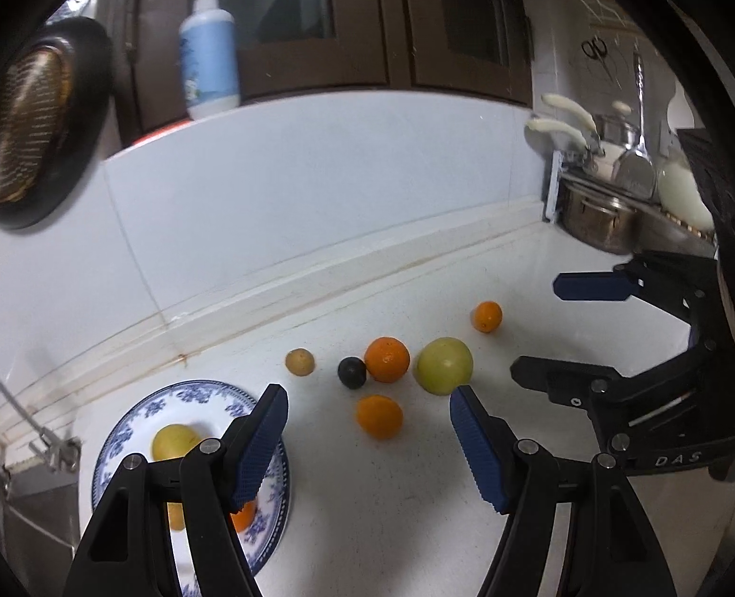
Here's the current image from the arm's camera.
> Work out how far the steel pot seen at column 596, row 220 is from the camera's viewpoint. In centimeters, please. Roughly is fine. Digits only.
42
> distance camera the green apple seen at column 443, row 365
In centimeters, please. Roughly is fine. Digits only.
22
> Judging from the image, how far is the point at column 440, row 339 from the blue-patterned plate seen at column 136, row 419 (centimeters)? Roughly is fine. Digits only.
32
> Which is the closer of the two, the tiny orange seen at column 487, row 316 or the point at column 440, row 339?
point at column 440, row 339
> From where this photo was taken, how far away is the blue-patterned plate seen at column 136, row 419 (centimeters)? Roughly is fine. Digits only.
21
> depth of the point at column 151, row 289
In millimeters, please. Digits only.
258
